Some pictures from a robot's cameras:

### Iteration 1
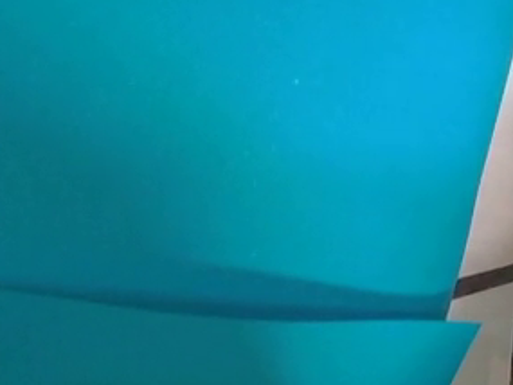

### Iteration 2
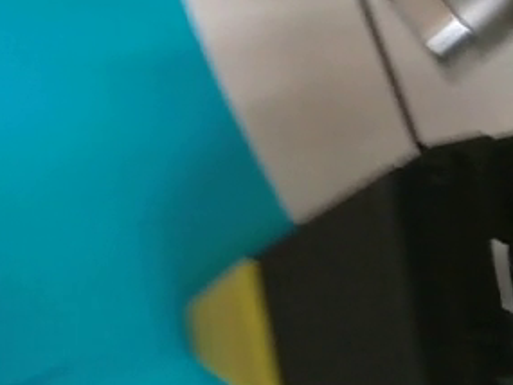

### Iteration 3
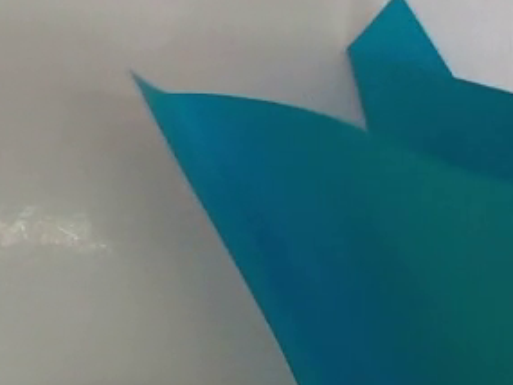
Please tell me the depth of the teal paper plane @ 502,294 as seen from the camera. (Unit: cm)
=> 12.5
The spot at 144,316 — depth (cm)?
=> 12.0
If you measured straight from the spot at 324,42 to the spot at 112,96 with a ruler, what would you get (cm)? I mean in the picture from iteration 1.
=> 3.5
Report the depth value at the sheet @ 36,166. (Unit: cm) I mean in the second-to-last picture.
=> 18.5
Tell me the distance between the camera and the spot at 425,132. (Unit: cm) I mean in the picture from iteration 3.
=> 12.5
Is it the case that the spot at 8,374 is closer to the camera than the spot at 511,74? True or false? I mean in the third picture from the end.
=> True.
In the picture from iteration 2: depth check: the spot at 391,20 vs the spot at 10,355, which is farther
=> spot at 391,20
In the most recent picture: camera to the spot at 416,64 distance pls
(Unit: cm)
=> 12.5
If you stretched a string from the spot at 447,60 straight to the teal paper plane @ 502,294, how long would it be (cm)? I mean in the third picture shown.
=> 4.3
